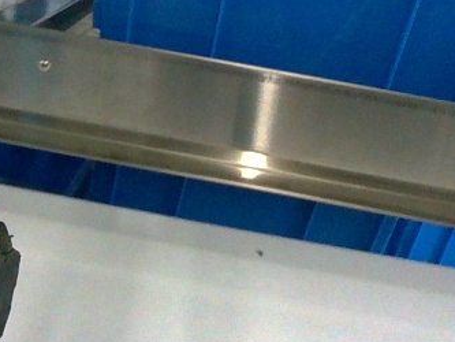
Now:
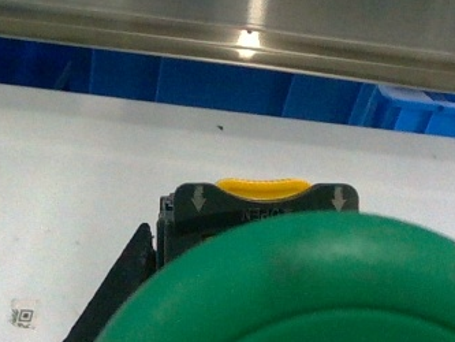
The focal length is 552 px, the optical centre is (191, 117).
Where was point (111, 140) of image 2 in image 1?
[148, 259]
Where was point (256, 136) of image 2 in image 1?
[297, 262]
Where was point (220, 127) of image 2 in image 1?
[260, 253]
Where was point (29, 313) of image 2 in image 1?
out of view
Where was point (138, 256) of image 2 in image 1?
on the gripper
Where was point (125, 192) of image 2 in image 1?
[163, 321]
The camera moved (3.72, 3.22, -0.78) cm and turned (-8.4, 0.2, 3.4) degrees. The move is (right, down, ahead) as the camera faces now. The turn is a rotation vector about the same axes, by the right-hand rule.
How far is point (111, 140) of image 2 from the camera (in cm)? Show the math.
Same point in image 1: (148, 259)
Lens distortion: small
With the camera's turn undone = (148, 259) rotated by (8.4, -0.2, -3.4) degrees = (153, 178)
Shift in x = 153 - 111 = 42 px
Pixels from centre = 153 - 191 = -38 px
Depth = (focal length · move right - pixels from centre · move ahead) / shift = (552 · 3.72 - (-38) · (-0.78)) / 42 = (2053.44 - 29.64) / 42 = 2023.8 / 42 = 48.2 cm
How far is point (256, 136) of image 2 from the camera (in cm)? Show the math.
Same point in image 1: (297, 262)
Lens distortion: small
With the camera's turn undone = (297, 262) rotated by (8.4, -0.2, -3.4) degrees = (298, 172)
Shift in x = 298 - 256 = 42 px
Pixels from centre = 298 - 191 = 107 px
Depth = (focal length · move right - pixels from centre · move ahead) / shift = (552 · 3.72 - 107 · (-0.78)) / 42 = (2053.44 - (-83.46)) / 42 = 2136.9 / 42 = 50.9 cm
